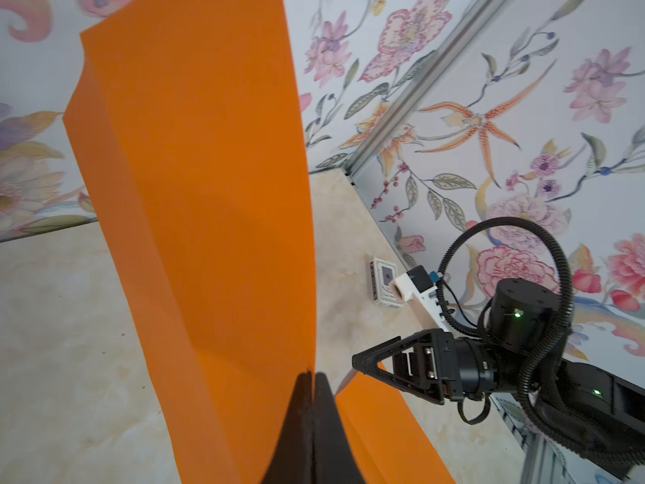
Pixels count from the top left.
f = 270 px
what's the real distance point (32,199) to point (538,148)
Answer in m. about 0.739 m
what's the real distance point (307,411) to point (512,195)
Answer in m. about 0.612 m
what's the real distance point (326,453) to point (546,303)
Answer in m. about 0.312 m
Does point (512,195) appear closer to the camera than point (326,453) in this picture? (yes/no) no
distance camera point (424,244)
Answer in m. about 0.694 m
